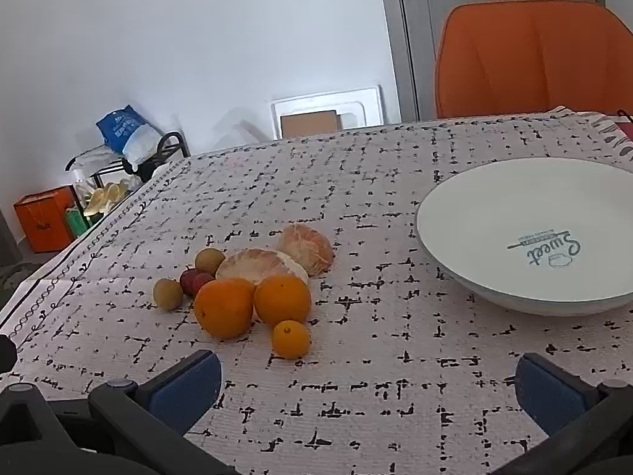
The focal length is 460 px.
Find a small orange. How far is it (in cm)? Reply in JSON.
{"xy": [223, 304], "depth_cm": 30.1}
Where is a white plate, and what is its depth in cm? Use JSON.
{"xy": [553, 236], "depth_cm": 34.5}
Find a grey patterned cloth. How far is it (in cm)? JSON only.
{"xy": [402, 390], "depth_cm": 25.0}
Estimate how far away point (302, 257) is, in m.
0.372
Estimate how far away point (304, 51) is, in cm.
176.4
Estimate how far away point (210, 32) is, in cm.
174.8
